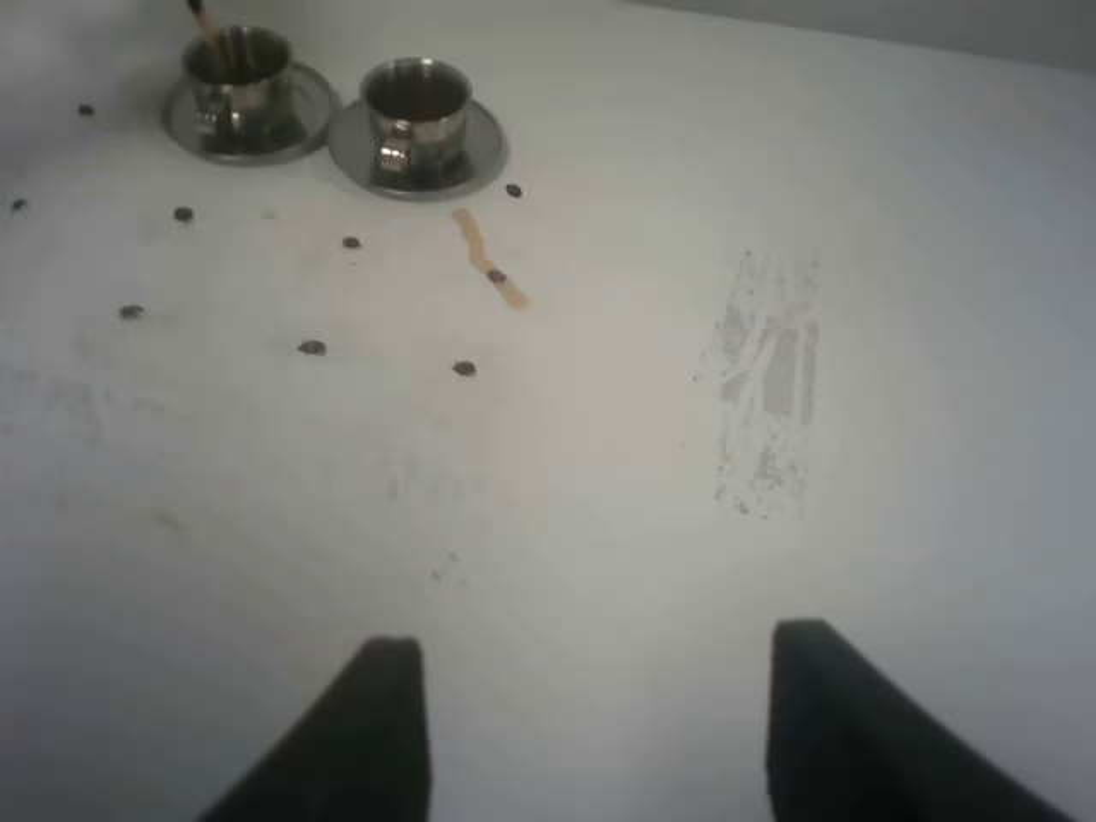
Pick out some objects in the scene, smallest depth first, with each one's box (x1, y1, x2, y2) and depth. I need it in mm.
1. metal cup: [183, 26, 293, 144]; 558 mm
2. wooden brush: [187, 0, 228, 68]; 581 mm
3. metal saucer: [329, 101, 507, 200]; 583 mm
4. metal cup: [361, 58, 473, 178]; 584 mm
5. metal saucer: [161, 63, 341, 166]; 604 mm

